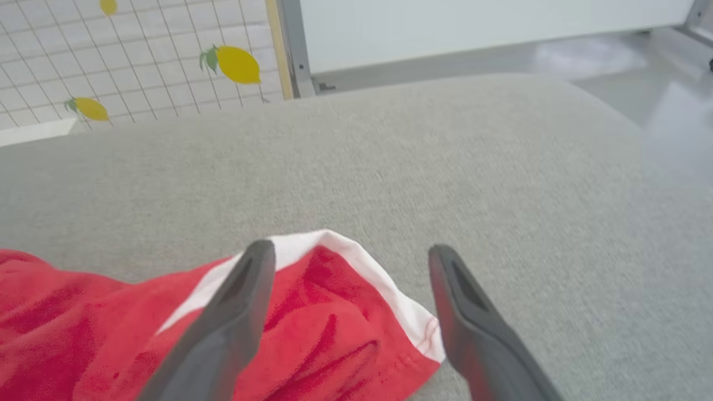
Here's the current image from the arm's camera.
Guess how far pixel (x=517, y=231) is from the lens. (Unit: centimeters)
Approx. 25.0 cm

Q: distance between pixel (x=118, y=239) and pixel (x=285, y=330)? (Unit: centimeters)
Approx. 16.1 cm

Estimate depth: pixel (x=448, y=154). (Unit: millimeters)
Approx. 309 mm

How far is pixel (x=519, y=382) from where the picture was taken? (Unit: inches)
Approx. 2.7 in

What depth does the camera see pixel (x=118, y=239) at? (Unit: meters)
Approx. 0.251 m

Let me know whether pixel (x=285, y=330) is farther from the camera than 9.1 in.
No

